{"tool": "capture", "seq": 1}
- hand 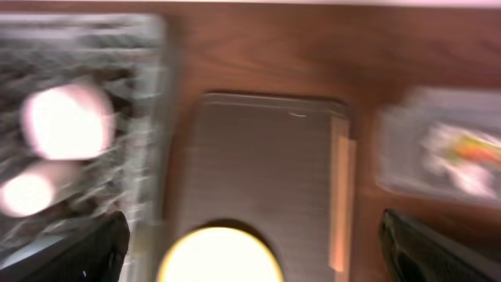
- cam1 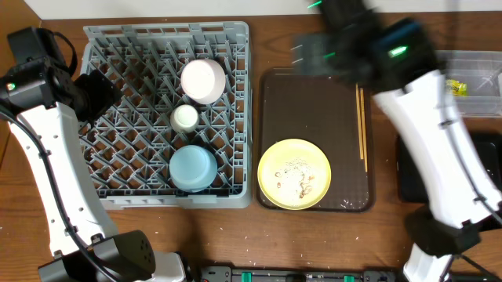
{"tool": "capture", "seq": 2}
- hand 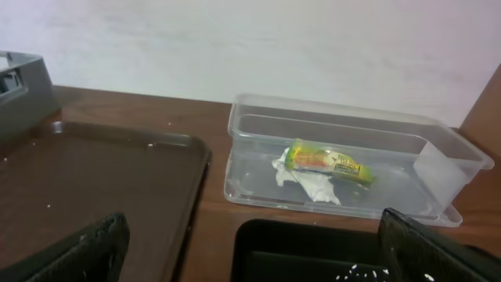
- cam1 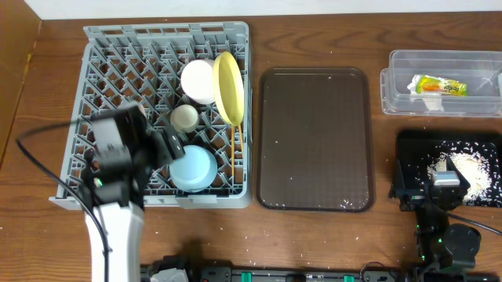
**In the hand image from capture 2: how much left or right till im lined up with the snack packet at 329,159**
Taken left-right from the claw, the snack packet at 329,159 is located 11.1 centimetres right.

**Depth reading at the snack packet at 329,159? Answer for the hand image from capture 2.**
The snack packet at 329,159 lies at roughly 35.3 centimetres from the camera.

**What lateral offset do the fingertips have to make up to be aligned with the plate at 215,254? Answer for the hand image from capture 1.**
The lateral move that lines the hand up with the plate at 215,254 is 5.4 centimetres left.

